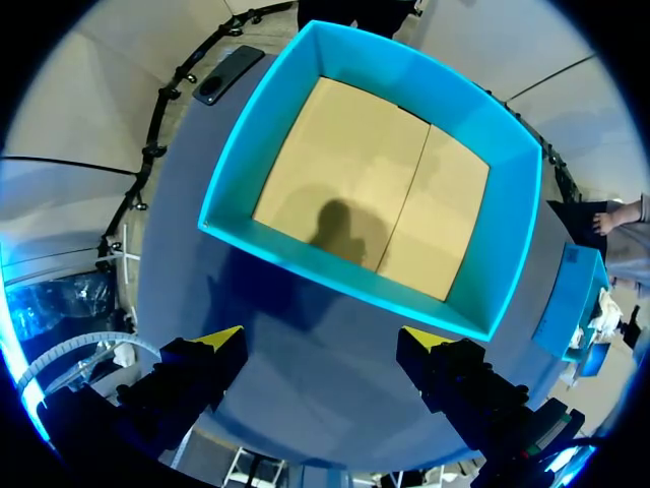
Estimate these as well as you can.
[request] Quick one: depth of the surface at (354, 100)? Use inches. Just the number.
[reply] 11.6
[request] Can you tell me which is farther away, the surface at (480, 269) or the surface at (444, 191)?
[reply] surface at (444, 191)
[request] Is it the surface at (413, 296) or the surface at (156, 308) that's closer to the camera?
[reply] surface at (413, 296)
[request] How much distance separates the camera from the surface at (179, 165)? Use inches. Just the number.
[reply] 12.5
[request] Checking: how far is the surface at (330, 180) from my camera right now? Use inches. Just the number.
[reply] 12.4
